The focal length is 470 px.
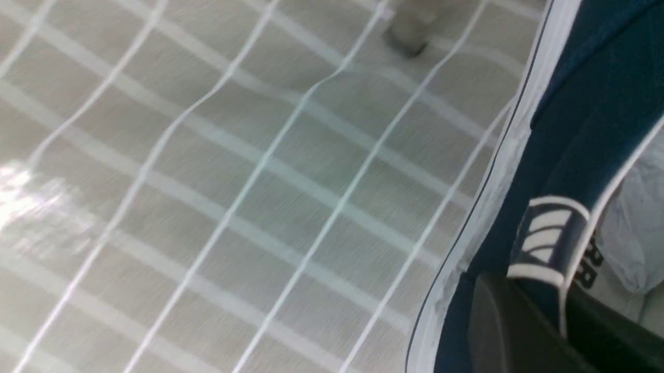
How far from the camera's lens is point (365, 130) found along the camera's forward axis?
0.247 meters

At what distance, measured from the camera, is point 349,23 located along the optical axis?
0.820ft

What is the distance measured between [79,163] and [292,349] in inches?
5.80

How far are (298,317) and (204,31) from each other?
6.27 inches

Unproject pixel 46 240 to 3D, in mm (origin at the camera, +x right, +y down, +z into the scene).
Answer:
(-150, 25, 246)

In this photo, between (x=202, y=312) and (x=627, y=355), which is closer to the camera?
(x=627, y=355)

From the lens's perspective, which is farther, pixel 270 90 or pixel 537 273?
pixel 270 90

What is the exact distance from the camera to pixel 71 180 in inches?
9.64

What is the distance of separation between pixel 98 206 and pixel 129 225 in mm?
19

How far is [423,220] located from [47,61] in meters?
0.216

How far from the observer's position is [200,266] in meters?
0.247

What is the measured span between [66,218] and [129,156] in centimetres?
4.6

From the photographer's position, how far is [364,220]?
248 millimetres

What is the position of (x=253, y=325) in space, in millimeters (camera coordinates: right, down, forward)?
(-42, 70, 246)

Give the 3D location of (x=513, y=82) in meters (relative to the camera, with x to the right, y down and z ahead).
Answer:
(0.095, -0.059, 0.250)

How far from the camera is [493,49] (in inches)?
9.75

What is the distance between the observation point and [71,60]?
24.9 centimetres

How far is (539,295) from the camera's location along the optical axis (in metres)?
0.103

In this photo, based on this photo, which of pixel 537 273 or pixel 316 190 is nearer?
pixel 537 273

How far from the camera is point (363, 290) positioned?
9.74 inches
